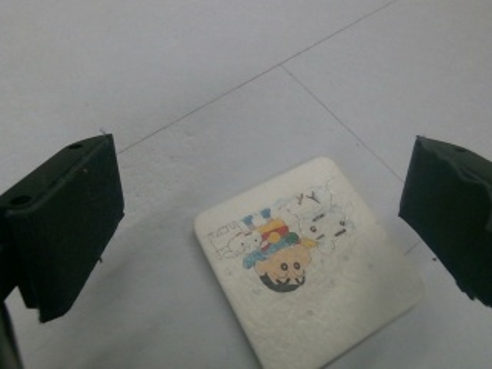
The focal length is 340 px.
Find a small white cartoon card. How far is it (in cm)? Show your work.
Pixel: (320, 280)
Edge pixels: (268, 182), (352, 345)
Span in the image = √((352 − 268)² + (345 − 182)²) = 183 px
Physical span ≈ 5.8 cm
Depth = focal length × physical span ÷ span in the image = 340 × 5.8 ÷ 183 = 10.8 cm
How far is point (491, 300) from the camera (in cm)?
6.0
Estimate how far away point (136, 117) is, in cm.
13.7
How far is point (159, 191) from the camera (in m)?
0.12
